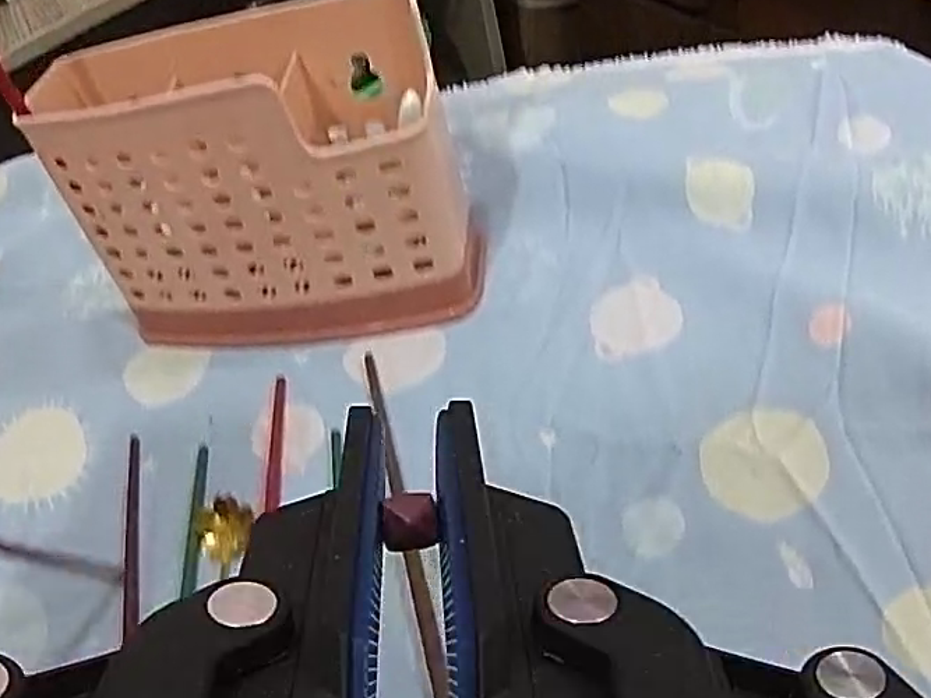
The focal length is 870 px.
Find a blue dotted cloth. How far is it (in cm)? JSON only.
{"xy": [822, 358], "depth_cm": 33.2}
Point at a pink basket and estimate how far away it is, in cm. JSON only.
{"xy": [240, 194], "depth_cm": 37.0}
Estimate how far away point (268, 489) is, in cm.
35.7
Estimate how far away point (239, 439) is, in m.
0.385
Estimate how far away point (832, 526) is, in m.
0.277
